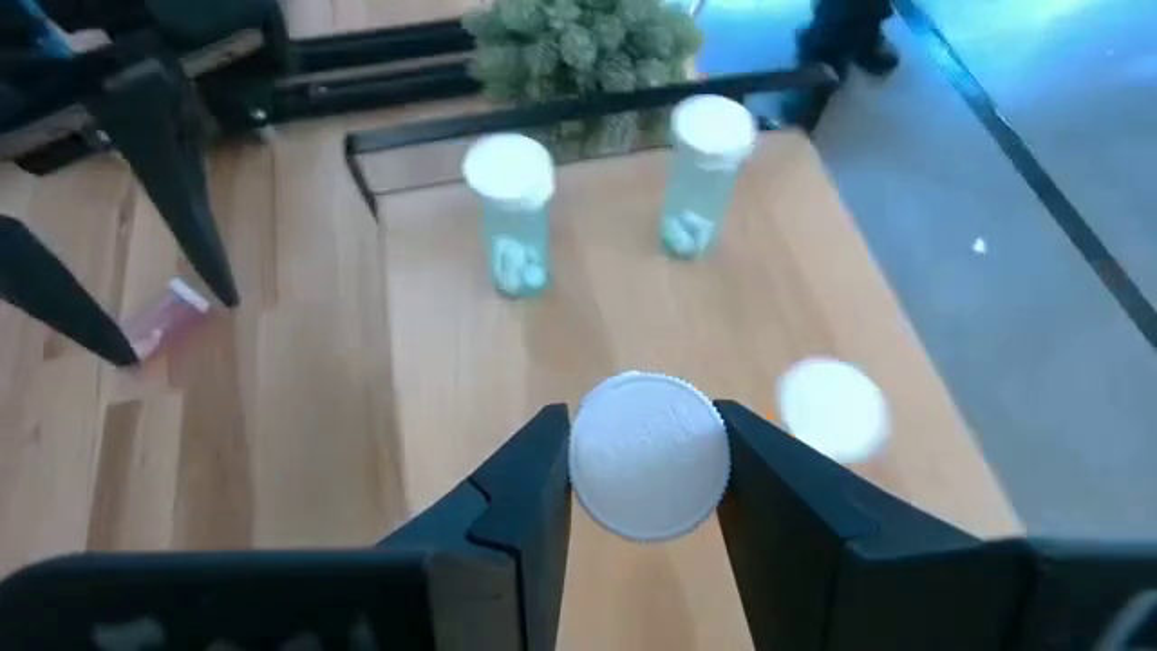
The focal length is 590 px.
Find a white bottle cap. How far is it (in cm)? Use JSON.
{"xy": [713, 123], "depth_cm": 18.9}
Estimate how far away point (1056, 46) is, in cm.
187.9
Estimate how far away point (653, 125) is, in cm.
25.0
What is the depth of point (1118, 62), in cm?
185.0
